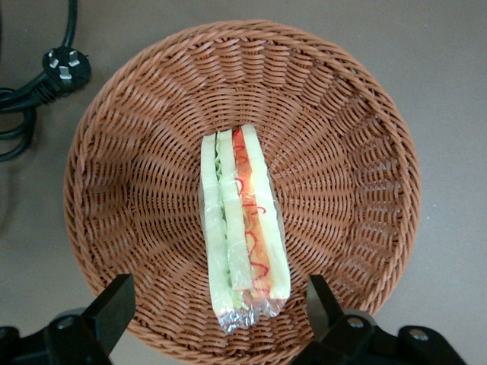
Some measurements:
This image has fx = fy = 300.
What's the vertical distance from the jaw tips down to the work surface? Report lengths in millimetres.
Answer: 137 millimeters
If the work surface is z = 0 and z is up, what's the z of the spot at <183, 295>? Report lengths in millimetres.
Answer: 19 millimeters
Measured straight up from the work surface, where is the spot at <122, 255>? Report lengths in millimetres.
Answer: 30 millimeters
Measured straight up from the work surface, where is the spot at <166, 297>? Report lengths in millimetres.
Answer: 27 millimeters
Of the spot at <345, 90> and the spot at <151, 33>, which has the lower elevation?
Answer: the spot at <151, 33>
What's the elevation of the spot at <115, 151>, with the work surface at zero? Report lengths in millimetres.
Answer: 30 millimeters
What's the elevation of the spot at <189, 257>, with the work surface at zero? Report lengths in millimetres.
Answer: 15 millimeters
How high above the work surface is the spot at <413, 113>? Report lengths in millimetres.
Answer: 0 millimeters
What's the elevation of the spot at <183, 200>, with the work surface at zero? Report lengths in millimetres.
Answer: 15 millimeters
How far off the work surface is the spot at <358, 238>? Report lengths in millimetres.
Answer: 26 millimeters
